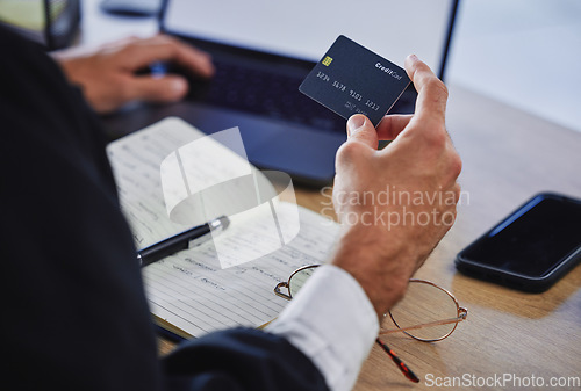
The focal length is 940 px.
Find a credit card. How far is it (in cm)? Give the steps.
Position in the image: (354, 81)
Edges: (309, 73), (404, 89)
Size in pixels = √((404 − 309)² + (89 − 73)²) = 96 px
True size ≈ 7.6 cm
Distance = focal length × true size / size in pixels = 940 × 7.6 / 96 = 74.4 cm
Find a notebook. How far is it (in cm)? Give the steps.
Position in the image: (200, 268)
Edges: (121, 138), (279, 312)
Size in pixels = √((279 − 121)² + (312 − 138)²) = 235 px
True size ≈ 19.6 cm
Distance = focal length × true size / size in pixels = 940 × 19.6 / 235 = 78.4 cm
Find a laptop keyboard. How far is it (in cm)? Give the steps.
Position in the image: (266, 95)
Edges: (196, 81), (394, 111)
Size in pixels = √((394 − 196)² + (111 − 81)²) = 200 px
True size ≈ 22.0 cm
Distance = focal length × true size / size in pixels = 940 × 22.0 / 200 = 103.4 cm
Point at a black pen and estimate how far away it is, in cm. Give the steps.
Position in the image: (180, 241)
Edges: (138, 260), (228, 219)
Size in pixels = √((228 − 138)² + (260 − 219)²) = 99 px
True size ≈ 8.1 cm
Distance = focal length × true size / size in pixels = 940 × 8.1 / 99 = 76.9 cm
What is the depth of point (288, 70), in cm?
105.9
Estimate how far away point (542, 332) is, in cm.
74.4
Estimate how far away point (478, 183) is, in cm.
94.9
